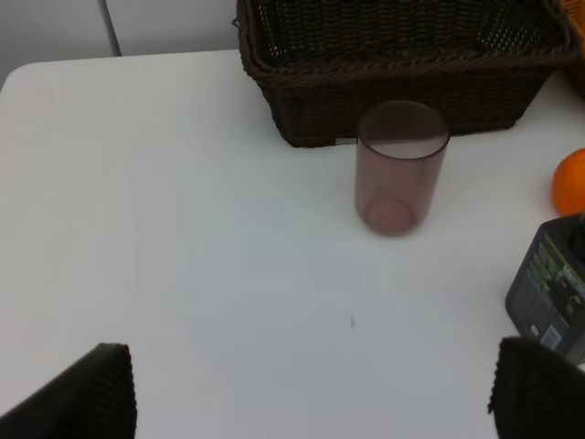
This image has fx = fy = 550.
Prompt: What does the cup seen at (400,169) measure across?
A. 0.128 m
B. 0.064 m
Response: B

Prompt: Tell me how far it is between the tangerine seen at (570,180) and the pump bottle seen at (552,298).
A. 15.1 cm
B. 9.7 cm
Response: A

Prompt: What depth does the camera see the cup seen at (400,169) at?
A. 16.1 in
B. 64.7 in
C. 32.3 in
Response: A

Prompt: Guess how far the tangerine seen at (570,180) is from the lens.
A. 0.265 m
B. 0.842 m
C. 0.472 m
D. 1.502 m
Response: C

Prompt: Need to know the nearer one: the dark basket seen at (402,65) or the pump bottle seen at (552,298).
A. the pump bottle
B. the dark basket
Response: A

